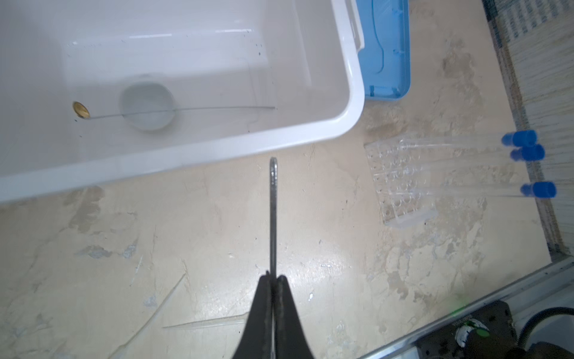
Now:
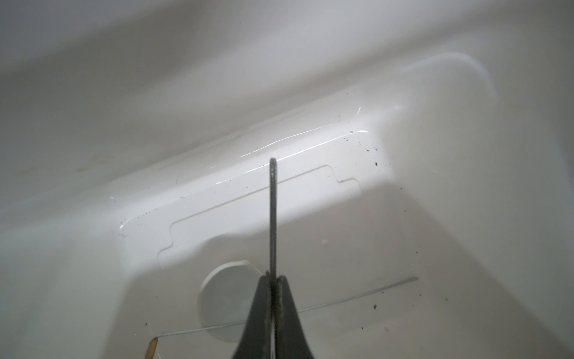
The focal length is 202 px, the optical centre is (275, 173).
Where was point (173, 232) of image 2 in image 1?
[111, 63]
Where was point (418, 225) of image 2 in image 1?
[281, 95]
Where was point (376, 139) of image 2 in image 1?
[261, 39]
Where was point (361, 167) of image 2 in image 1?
[250, 53]
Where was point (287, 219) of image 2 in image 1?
[197, 73]
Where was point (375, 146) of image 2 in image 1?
[260, 43]
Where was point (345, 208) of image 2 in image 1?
[237, 75]
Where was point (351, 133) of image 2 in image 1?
[246, 32]
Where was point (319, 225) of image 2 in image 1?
[219, 81]
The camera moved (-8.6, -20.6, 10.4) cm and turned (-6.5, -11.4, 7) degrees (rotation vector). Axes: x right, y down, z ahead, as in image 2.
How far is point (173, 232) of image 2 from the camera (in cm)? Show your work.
Match in image 1: (111, 63)
Lens distortion: small, but non-square pixels can throw off triangulation
Depth ≈ 20.0 cm
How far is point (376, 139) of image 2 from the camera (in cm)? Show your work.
Match in image 1: (261, 39)
Lens distortion: small, but non-square pixels can throw off triangulation
Depth ≈ 19.7 cm
